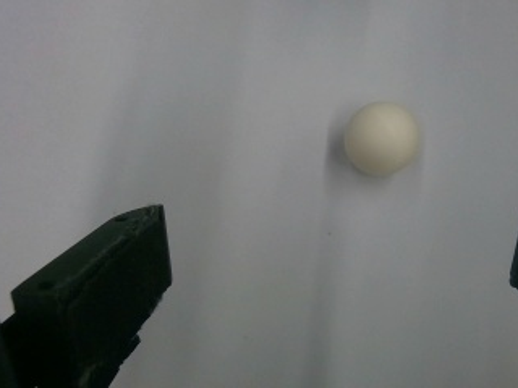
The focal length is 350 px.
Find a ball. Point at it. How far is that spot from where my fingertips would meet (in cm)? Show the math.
Where the fingertips would meet: pixel (339, 217), depth ≈ 11.4 cm
Ball: pixel (381, 139), depth ≈ 17.7 cm
Ahead = object depth − fingertip depth = 17.7 − 11.4 = 6.3 cm
Right of the fingertips ≈ 2.7 cm
Down from the fingertips ≈ -3.5 cm
Straight-line distance = √(ahead² + right² + down²) = √(6.3² + 2.7² + (-3.5)²) = 7.7 cm
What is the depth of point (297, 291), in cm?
20.1
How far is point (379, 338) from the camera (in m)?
0.196
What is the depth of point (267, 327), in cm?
19.8
